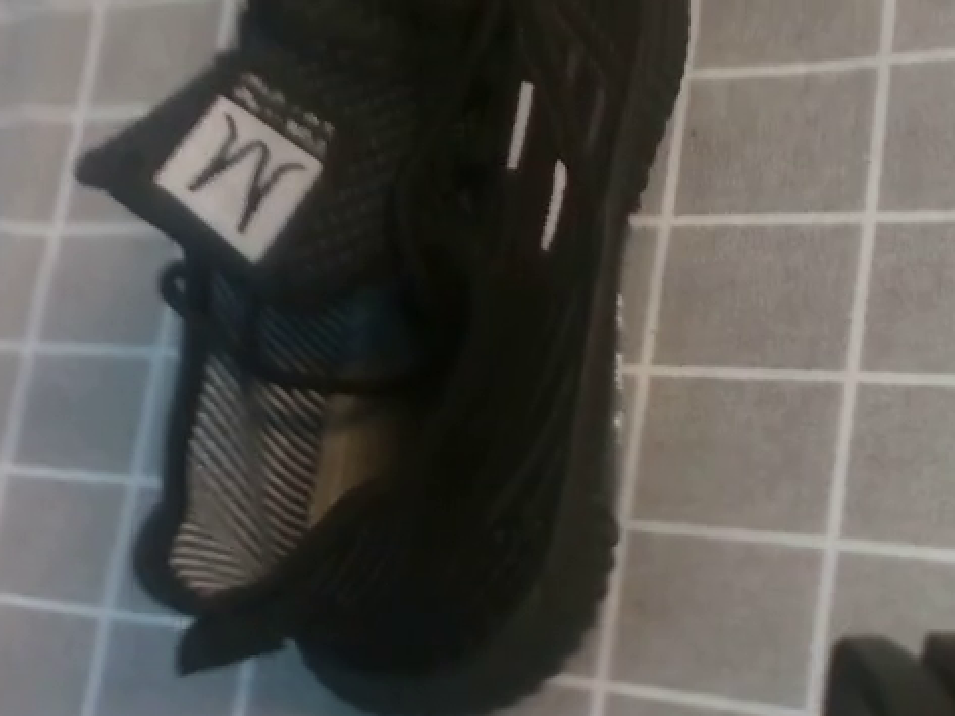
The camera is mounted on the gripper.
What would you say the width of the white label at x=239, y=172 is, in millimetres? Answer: approximately 27 mm
